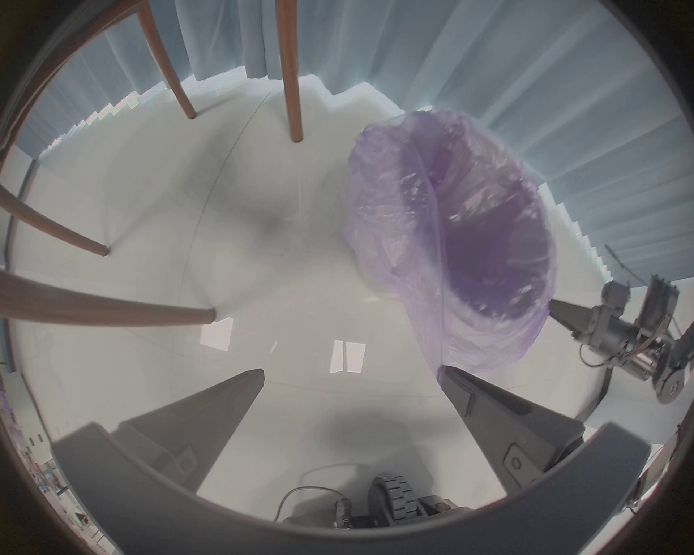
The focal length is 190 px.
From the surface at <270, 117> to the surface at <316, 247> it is 37.1 centimeters.
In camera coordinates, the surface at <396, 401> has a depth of 33.0 centimeters.
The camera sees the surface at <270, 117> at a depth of 35.9 centimeters.
